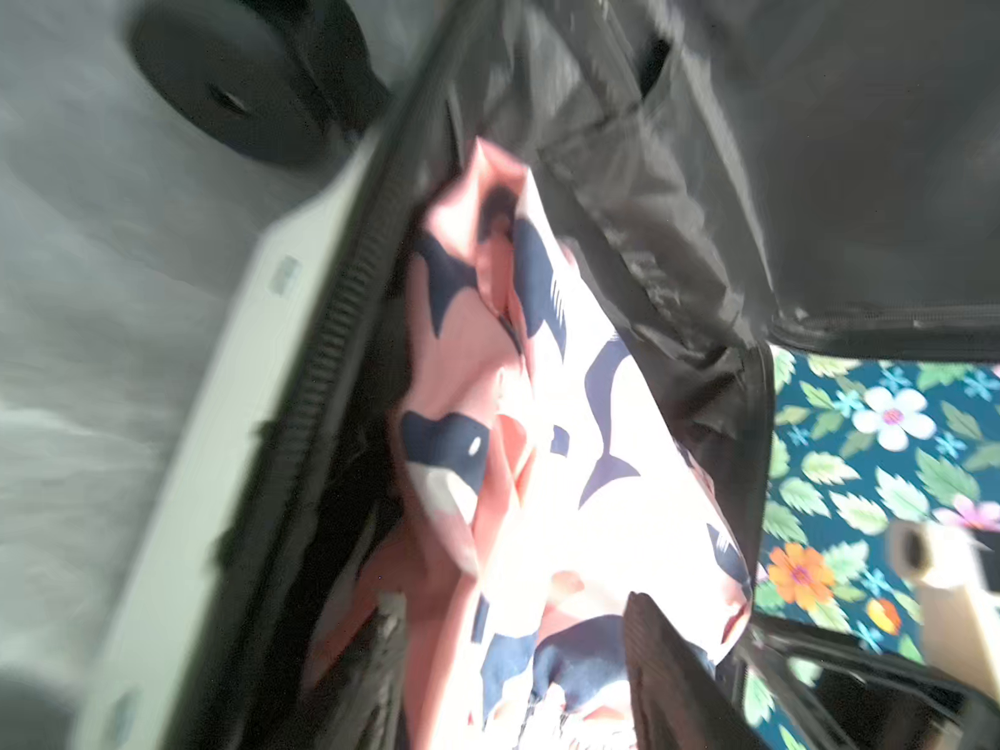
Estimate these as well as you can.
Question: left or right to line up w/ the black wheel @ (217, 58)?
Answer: left

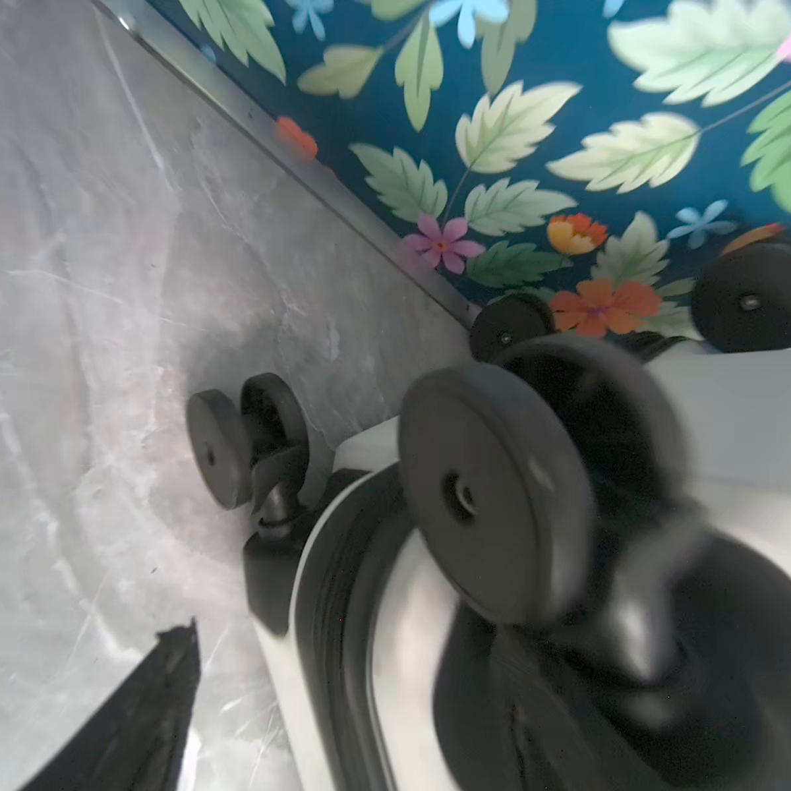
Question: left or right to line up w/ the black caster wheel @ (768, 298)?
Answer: right

